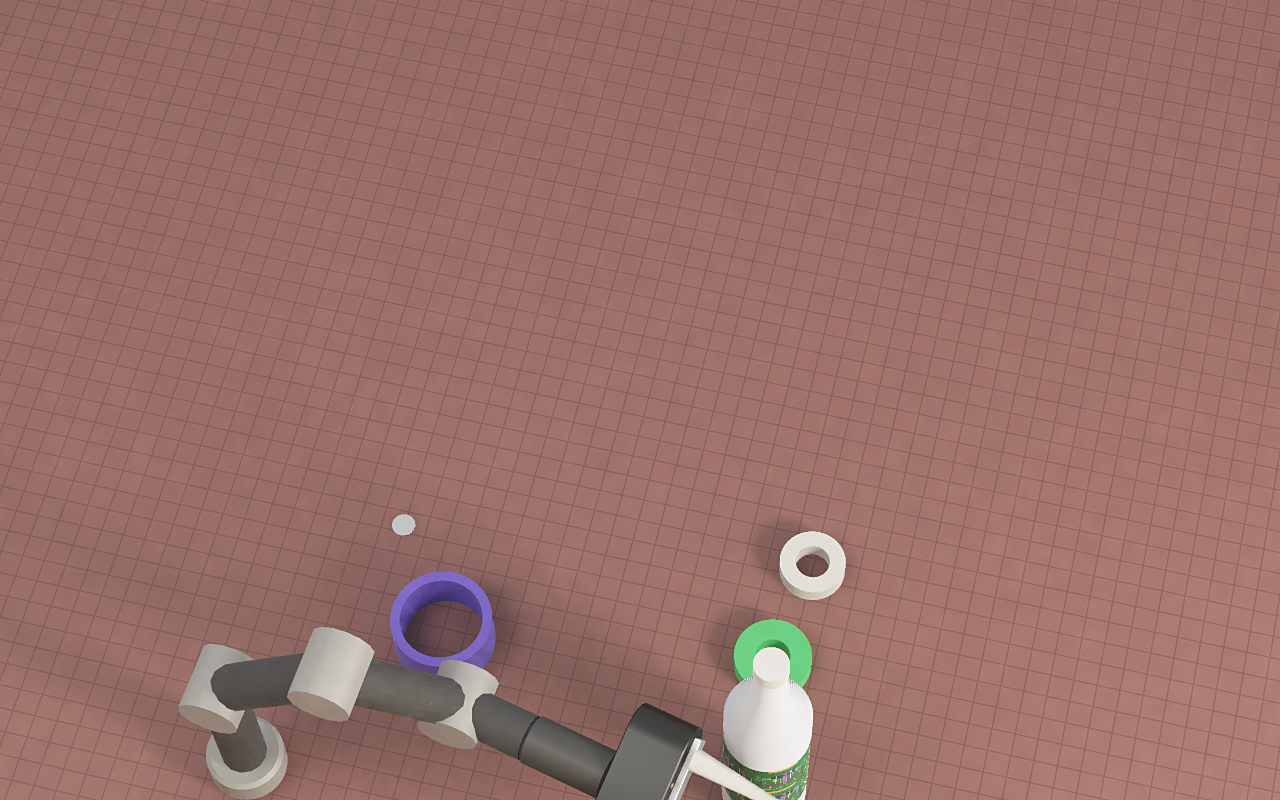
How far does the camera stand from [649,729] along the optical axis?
8.060 feet

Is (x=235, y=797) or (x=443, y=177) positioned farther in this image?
(x=443, y=177)

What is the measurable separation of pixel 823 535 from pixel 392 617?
409 millimetres

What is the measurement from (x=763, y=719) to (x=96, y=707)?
0.655m

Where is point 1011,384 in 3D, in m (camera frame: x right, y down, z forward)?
(0.358, -0.015, 2.847)

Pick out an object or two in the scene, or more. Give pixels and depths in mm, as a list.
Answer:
- coin (403,525): 2787 mm

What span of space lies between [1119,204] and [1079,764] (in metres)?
0.593

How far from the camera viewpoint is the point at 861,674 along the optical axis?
2.713m

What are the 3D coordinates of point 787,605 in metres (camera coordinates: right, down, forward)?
(0.137, 0.191, 2.746)

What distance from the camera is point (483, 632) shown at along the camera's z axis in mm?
2687

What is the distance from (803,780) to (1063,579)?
343 mm

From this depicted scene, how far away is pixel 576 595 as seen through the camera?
2.754 metres

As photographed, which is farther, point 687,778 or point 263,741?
point 263,741

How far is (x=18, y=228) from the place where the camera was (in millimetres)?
2944

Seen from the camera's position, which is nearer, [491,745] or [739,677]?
[491,745]

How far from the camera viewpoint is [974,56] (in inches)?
118.82

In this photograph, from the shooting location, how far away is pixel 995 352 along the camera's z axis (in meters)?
2.863

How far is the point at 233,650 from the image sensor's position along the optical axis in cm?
250.4
